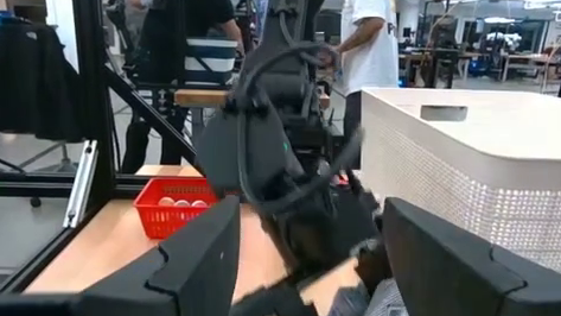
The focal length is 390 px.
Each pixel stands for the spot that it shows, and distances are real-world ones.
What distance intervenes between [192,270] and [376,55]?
197.0 cm

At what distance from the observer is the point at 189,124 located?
6.739 ft

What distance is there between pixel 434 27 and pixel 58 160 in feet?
15.303

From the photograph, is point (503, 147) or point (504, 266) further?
point (503, 147)

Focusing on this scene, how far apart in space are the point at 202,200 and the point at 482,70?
544.7 cm

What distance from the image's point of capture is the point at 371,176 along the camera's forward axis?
0.564 meters

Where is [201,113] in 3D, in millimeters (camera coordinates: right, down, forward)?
(-420, -236, 2029)

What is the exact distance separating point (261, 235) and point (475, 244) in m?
0.529

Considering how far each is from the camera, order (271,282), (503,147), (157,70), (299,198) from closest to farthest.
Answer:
1. (299,198)
2. (271,282)
3. (503,147)
4. (157,70)

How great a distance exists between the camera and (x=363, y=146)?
0.595 metres

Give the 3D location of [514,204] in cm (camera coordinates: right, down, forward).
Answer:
(16.8, 3.4, 27.5)

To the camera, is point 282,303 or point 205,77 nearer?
point 282,303

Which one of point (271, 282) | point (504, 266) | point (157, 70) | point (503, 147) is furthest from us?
point (157, 70)

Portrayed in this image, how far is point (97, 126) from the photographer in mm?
649

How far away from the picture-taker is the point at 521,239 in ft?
0.947

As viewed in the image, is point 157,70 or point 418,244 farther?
point 157,70

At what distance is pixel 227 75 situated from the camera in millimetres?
2099

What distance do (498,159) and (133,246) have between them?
0.469 m

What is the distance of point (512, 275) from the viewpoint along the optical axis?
6.4 centimetres

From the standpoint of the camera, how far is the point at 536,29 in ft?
16.280

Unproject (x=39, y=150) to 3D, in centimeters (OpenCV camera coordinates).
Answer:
(-215.4, -7.0, 341.6)

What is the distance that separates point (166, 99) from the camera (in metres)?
2.005

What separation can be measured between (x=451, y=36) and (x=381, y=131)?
207.86 inches
